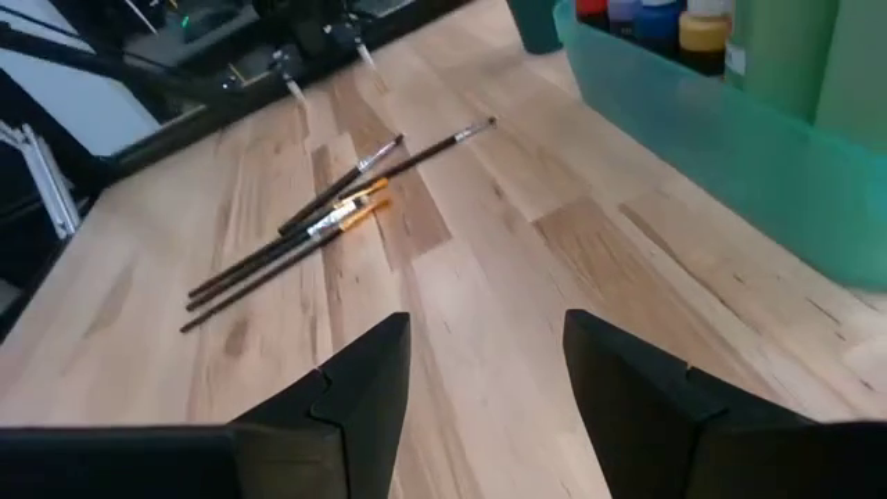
Operator: Work out how far the gripper fingertips are from the green tray @ (793, 178). (in meters)
Robot: 0.14m
